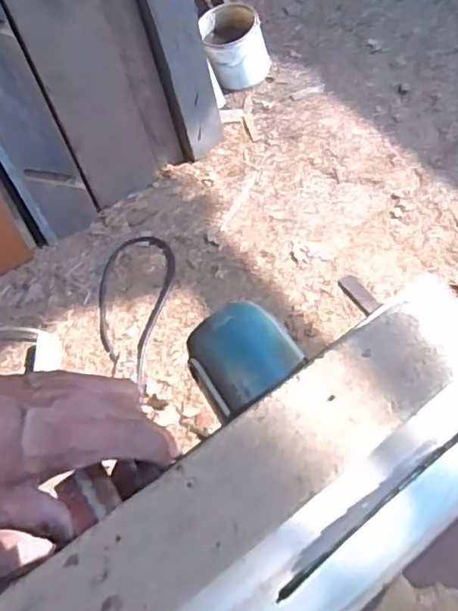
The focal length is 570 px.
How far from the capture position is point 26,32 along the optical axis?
948mm

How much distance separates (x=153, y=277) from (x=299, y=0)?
1155 mm

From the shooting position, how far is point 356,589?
40.4 centimetres

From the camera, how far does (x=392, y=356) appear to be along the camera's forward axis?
1.351 ft

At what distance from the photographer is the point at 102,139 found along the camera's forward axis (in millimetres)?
1226

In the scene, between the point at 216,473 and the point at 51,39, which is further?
the point at 51,39

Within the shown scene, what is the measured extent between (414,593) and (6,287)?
110.2cm

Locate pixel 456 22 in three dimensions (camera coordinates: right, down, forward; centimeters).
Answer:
(74.4, -93.0, 167.3)

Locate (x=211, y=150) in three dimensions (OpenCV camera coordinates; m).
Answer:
(-0.047, -0.425, 1.454)

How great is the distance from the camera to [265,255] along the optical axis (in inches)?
52.55

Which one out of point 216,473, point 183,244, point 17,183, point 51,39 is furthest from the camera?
point 183,244

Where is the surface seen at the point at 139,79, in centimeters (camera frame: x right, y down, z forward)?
(-20.7, -52.7, 122.1)

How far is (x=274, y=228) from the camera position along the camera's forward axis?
136.9 cm

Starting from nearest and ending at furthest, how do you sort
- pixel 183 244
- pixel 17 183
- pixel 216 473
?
pixel 216 473 → pixel 17 183 → pixel 183 244

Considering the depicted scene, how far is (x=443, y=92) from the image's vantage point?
1547 millimetres

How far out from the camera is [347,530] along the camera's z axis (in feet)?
1.37

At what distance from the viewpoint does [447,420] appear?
16.87 inches

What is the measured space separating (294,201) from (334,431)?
105.3 centimetres

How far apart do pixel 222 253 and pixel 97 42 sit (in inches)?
21.31

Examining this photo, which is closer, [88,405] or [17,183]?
[88,405]

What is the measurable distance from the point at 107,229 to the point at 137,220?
0.07 meters

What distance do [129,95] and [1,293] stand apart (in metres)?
0.52

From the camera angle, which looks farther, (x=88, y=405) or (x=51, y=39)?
(x=51, y=39)
